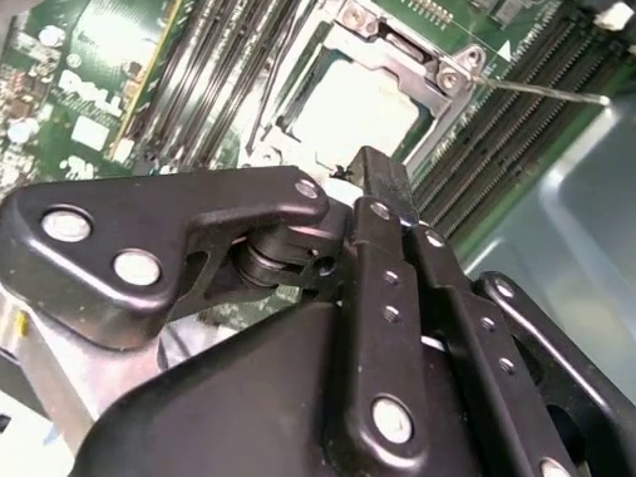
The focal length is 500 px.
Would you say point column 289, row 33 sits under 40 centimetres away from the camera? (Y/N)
Y.

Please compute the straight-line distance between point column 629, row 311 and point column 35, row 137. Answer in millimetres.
246 millimetres.

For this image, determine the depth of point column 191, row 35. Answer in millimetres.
192 millimetres.

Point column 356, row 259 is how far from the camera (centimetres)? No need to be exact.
10 centimetres.

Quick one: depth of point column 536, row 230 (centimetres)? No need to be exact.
22 centimetres.

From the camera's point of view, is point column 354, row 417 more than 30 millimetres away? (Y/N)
Y.

